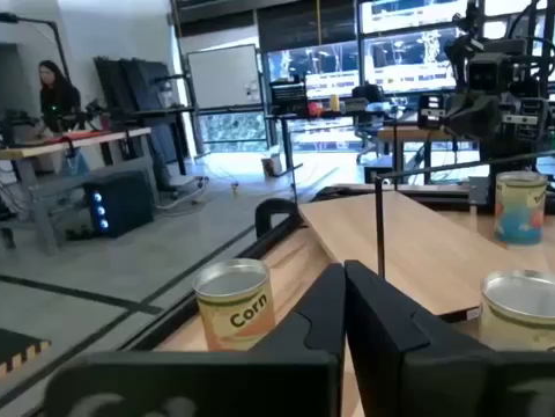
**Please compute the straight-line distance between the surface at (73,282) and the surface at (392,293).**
Around 2.81 m.

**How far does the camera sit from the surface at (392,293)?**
Around 0.08 m.

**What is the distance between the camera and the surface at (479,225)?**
Around 0.62 m.

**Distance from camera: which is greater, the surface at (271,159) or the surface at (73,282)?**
The surface at (271,159).

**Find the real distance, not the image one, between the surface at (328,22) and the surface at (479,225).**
Around 4.03 m.

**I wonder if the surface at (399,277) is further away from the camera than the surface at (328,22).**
No.

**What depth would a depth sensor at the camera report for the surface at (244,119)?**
Around 4.73 m.

